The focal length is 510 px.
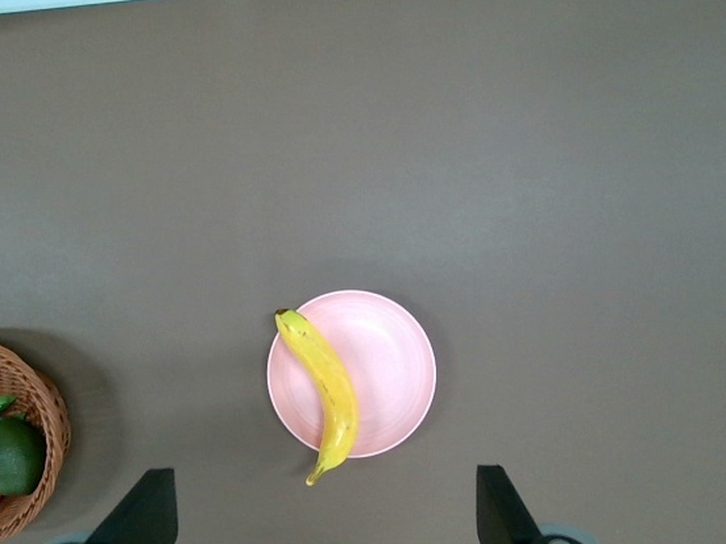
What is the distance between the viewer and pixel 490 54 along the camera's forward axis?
24.27 inches

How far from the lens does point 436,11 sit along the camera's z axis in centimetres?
61.8

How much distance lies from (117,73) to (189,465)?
48.8 cm

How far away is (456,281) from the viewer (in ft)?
2.016

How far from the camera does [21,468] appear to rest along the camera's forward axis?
0.545m

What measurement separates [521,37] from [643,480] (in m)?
0.555

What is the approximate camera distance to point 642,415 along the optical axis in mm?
609

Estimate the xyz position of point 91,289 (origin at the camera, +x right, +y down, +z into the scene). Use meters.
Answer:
(-0.334, 0.021, 0.621)

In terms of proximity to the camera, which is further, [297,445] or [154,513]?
[297,445]

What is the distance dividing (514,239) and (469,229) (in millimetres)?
55

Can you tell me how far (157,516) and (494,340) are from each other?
0.526m

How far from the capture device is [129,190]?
62.2 cm

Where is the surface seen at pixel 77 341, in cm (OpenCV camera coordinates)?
(-35.3, 8.6, 62.0)

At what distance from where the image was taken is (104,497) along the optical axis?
617mm

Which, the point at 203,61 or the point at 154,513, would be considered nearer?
the point at 154,513

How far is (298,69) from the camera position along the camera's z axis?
0.620 m

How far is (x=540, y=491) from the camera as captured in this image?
610 mm

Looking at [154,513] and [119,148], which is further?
[119,148]

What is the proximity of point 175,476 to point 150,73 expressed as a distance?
0.495 metres

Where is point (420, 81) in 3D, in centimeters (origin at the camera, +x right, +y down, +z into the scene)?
(6.9, -22.8, 61.7)

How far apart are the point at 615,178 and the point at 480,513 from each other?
1.874 feet
